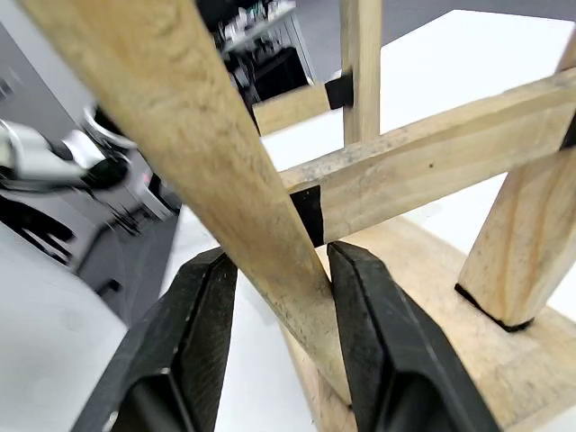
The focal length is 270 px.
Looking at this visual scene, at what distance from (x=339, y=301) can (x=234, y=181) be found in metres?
0.05

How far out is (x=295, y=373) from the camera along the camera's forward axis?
0.22 meters

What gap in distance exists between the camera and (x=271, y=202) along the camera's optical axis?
6.8cm

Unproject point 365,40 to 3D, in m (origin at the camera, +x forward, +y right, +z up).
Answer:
(0.182, 0.054, 0.128)

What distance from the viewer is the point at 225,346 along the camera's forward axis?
7.8cm

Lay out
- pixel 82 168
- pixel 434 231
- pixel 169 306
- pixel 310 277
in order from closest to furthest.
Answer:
1. pixel 169 306
2. pixel 310 277
3. pixel 434 231
4. pixel 82 168

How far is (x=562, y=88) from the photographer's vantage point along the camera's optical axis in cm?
8.3

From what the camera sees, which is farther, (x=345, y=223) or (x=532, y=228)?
(x=532, y=228)

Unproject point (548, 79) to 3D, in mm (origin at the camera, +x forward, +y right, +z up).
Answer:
(88, 86, 50)

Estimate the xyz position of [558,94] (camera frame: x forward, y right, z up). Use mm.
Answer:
(84, 85, 43)

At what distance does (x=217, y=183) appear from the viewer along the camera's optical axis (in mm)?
64

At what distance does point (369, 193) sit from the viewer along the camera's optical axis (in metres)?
0.08

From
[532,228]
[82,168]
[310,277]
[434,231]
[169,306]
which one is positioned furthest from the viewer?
[82,168]

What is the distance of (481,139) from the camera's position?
8.6 centimetres

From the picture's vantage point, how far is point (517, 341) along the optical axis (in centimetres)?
15.8

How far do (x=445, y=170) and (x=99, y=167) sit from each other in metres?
0.39

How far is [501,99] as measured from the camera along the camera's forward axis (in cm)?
8.4

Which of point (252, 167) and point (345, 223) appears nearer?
point (252, 167)

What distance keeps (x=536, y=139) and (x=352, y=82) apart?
0.14m

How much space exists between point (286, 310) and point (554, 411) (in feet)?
0.53

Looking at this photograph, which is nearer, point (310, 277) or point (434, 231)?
point (310, 277)

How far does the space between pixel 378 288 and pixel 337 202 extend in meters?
0.03
